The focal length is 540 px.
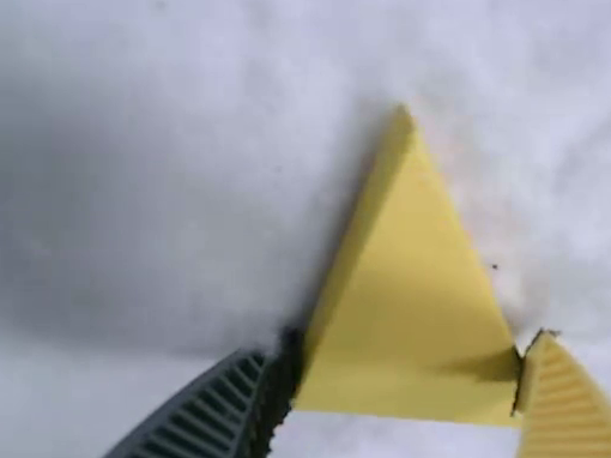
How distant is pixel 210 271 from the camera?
0.339 ft

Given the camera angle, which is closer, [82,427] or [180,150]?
[180,150]

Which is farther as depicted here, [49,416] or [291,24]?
[49,416]

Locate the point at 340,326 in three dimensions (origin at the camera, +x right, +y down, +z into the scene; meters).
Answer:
(0.007, 0.019, 0.105)

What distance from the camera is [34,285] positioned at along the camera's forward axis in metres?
0.103

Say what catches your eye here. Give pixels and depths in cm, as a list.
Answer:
- yellow triangle [404,248]: 9.6 cm

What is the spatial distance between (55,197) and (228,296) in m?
0.036

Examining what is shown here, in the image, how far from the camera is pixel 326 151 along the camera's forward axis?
8.8 centimetres

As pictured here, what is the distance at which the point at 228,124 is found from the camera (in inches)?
3.31

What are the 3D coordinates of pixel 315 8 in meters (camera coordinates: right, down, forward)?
(0.001, -0.029, 0.074)

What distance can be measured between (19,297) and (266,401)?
5.1 centimetres

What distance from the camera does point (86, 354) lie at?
0.117m

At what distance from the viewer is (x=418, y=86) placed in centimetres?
8.2

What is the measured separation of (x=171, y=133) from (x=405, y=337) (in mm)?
60

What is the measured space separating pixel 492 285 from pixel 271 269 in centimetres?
4.5

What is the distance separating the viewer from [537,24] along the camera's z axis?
77 millimetres

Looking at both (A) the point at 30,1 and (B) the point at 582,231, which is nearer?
(A) the point at 30,1

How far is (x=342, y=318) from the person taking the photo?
10.4 cm
